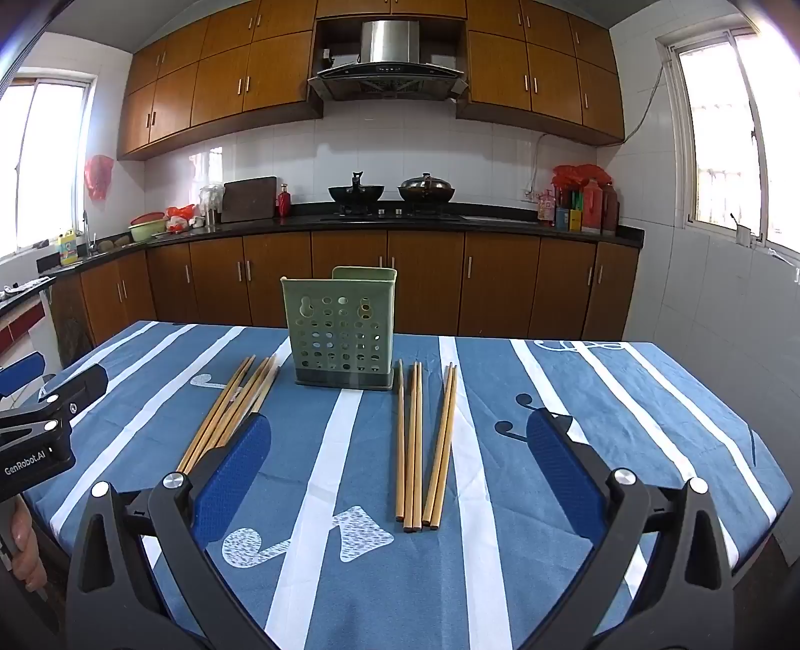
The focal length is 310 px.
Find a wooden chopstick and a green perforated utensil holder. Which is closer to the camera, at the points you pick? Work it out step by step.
Wooden chopstick: pixel (448, 378), depth ≈ 40.3 cm
Green perforated utensil holder: pixel (340, 321), depth ≈ 35.0 cm
Compare the depths: 35.0 < 40.3
Closer to the camera: green perforated utensil holder
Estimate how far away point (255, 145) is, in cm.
170.4
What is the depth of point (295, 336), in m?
0.362
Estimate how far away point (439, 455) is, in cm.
27.1
